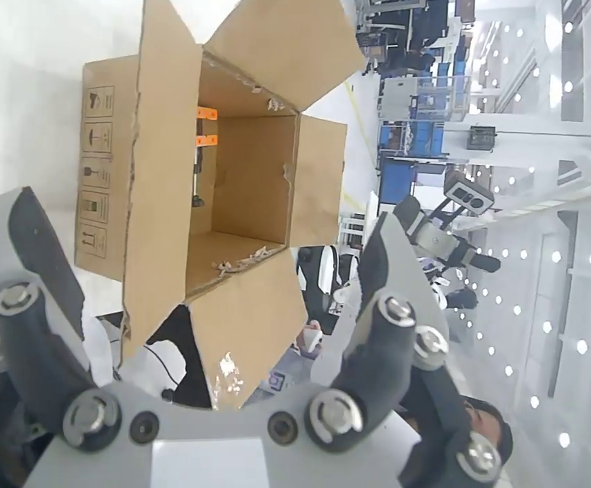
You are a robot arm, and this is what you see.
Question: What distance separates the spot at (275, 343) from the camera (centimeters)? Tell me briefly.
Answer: The spot at (275, 343) appears at a camera distance of 44.2 centimeters.

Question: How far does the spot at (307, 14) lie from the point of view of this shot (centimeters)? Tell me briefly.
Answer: Seen from the camera, the spot at (307, 14) lies at a depth of 29.6 centimeters.

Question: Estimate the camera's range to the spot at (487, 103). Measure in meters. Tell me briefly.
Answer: The camera sees the spot at (487, 103) at a depth of 7.008 meters.

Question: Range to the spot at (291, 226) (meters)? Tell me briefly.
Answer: The spot at (291, 226) appears at a camera distance of 0.578 meters.

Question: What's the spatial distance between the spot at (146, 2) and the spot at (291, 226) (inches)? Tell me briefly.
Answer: distance from the spot at (146, 2) to the spot at (291, 226) is roughly 17.7 inches

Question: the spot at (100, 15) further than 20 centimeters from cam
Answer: yes

